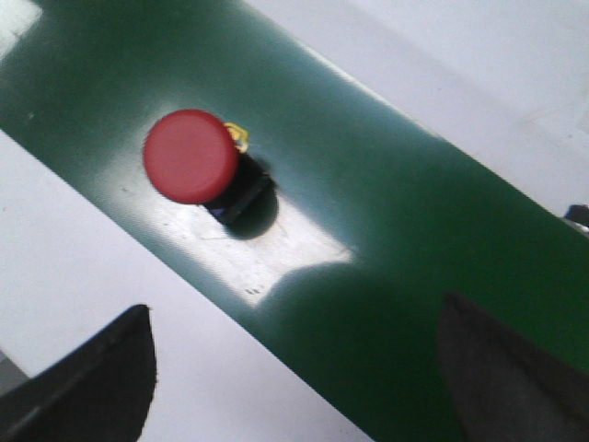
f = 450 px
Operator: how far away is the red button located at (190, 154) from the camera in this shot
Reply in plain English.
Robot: The depth of the red button located at (190, 154) is 6.5 inches.
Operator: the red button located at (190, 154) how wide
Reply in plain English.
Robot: The red button located at (190, 154) measures 1.4 inches across.
